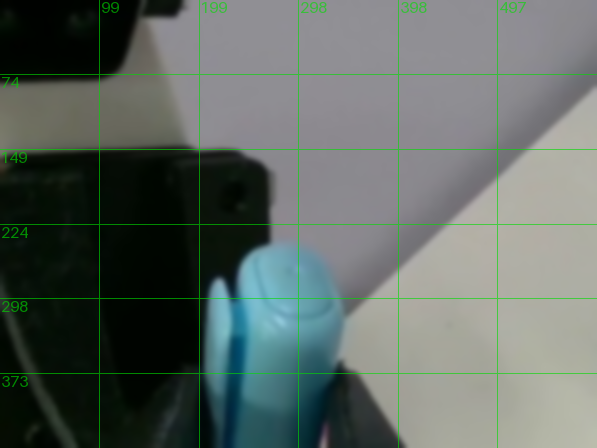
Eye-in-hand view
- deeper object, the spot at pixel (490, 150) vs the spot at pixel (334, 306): the spot at pixel (490, 150)
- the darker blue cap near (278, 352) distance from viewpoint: 13.0cm
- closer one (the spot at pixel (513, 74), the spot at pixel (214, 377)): the spot at pixel (214, 377)
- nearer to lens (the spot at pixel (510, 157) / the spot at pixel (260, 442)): the spot at pixel (260, 442)
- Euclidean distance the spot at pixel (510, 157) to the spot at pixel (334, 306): 58.3cm
